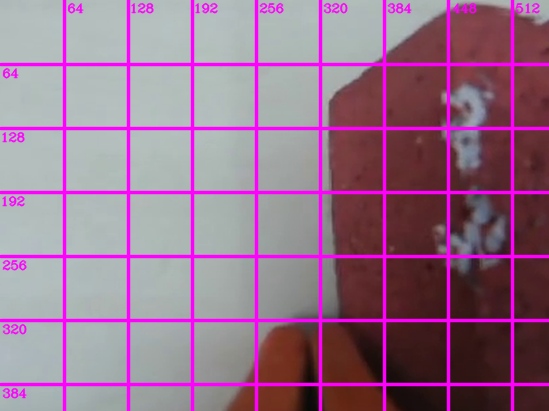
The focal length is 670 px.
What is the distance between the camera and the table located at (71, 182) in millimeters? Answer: 113mm
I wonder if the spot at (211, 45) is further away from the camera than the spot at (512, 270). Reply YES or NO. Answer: YES
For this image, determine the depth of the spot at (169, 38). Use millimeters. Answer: 120mm
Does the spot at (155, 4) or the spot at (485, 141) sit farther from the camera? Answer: the spot at (155, 4)
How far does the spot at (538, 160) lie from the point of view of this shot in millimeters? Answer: 85mm
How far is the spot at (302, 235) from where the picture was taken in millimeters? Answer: 123mm
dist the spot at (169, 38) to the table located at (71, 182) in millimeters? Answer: 31mm
